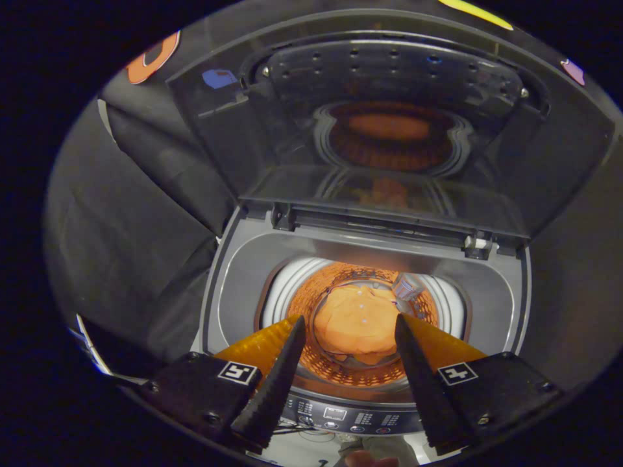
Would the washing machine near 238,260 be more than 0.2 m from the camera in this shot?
Yes.
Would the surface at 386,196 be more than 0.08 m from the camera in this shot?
Yes.
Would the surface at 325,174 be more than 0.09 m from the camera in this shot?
Yes.
